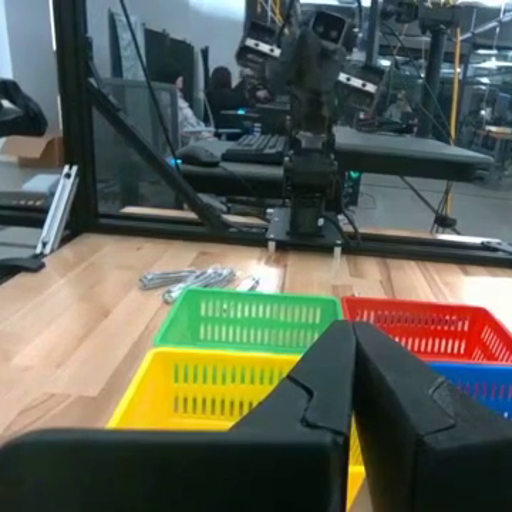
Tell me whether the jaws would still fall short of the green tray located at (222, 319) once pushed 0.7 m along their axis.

no

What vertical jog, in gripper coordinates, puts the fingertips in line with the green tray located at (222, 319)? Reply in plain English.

Move 0.158 m down.

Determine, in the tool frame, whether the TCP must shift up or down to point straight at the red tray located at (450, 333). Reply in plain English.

Move down.

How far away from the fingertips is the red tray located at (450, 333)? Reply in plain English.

0.387 m, roughly.

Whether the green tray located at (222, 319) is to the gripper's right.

no

